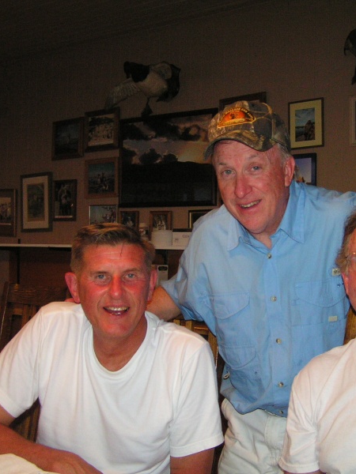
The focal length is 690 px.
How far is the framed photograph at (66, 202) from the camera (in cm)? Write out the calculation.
Edges: (65, 179), (64, 221)
Physical size: about 29.0 cm
Size in pixels = sqrt((65 - 64)^2 + (221 - 179)^2) = 42 px
Distance from the camera = focal length * physical size / size in pixels = 690 * 29.0 / 42 = 476.4 cm
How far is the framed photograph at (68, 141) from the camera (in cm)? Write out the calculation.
Edges: (68, 118), (68, 159)
Physical size: about 27.9 cm
Size in pixels = 159 - 118 = 41 px
Distance from the camera = focal length * physical size / size in pixels = 690 * 27.9 / 41 = 469.5 cm
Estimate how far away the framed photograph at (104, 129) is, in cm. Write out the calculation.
Edges: (102, 109), (102, 150)
Physical size: about 27.3 cm
Size in pixels = 150 - 109 = 41 px
Distance from the camera = focal length * physical size / size in pixels = 690 * 27.3 / 41 = 459.4 cm
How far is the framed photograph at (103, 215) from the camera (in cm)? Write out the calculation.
Edges: (88, 214), (117, 213)
Physical size: about 19.1 cm
Size in pixels = sqrt((117 - 88)^2 + (214 - 213)^2) = 29 px
Distance from the camera = focal length * physical size / size in pixels = 690 * 19.1 / 29 = 454.4 cm
